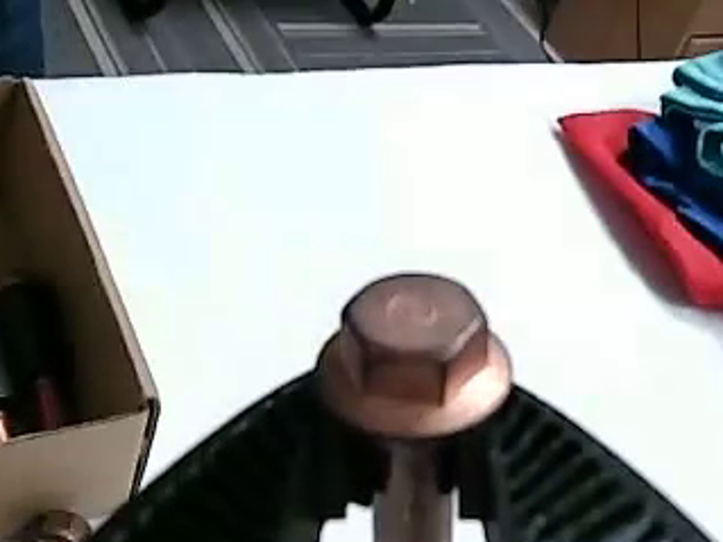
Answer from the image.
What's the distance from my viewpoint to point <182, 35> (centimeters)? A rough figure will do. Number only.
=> 195
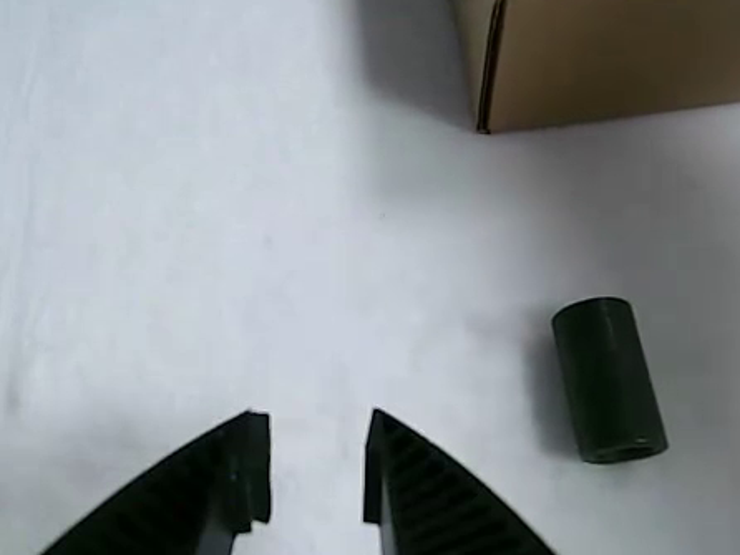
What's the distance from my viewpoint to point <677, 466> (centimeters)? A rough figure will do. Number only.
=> 17
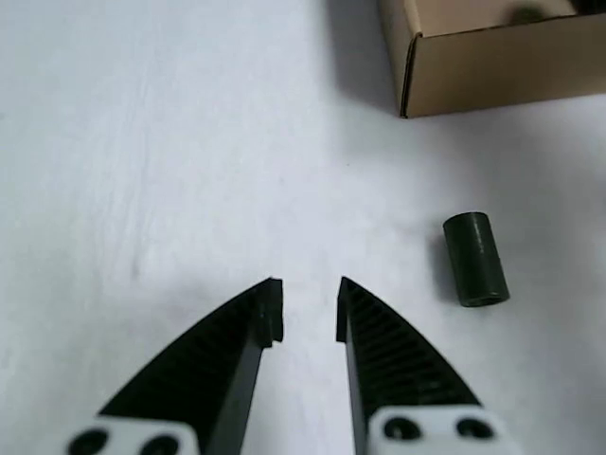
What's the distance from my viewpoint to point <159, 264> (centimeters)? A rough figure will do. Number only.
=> 19
